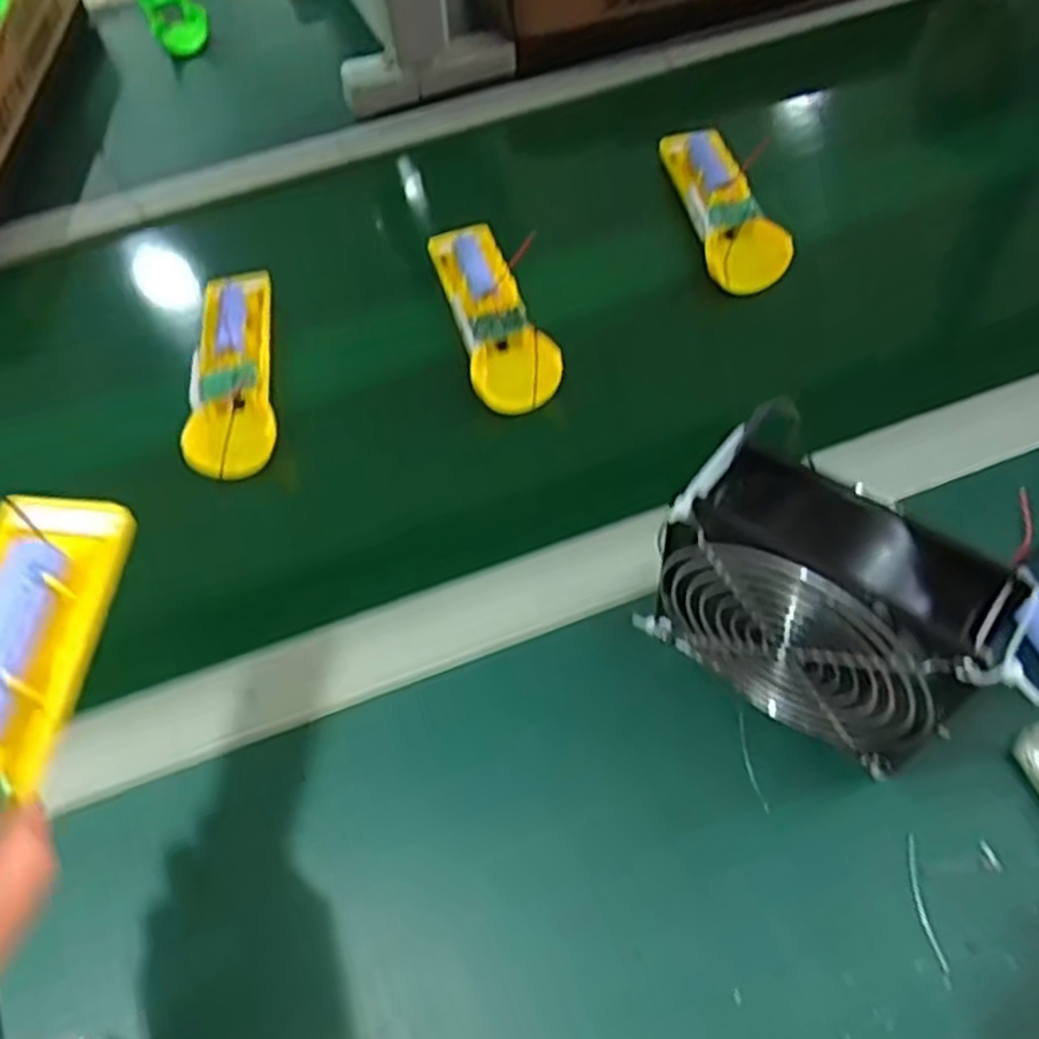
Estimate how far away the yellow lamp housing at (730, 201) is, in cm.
57.5
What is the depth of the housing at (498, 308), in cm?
53.0
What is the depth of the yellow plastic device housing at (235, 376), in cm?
51.7
